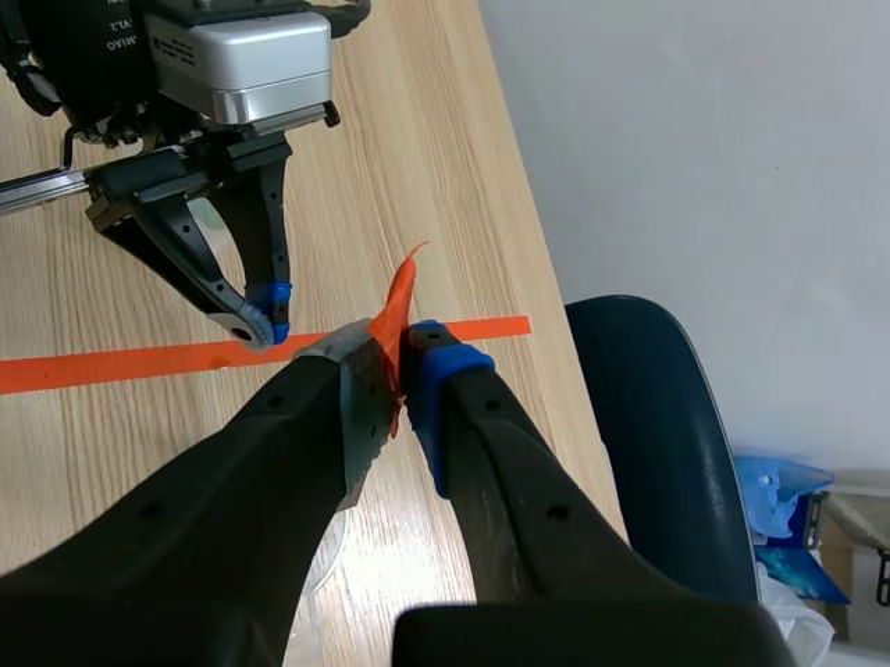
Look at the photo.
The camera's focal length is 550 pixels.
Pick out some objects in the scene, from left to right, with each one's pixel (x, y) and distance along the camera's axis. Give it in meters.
1. orange tape strip: [22, 375]; 0.315 m
2. dark green chair: [661, 430]; 0.608 m
3. blue plastic bag: [771, 488]; 1.713 m

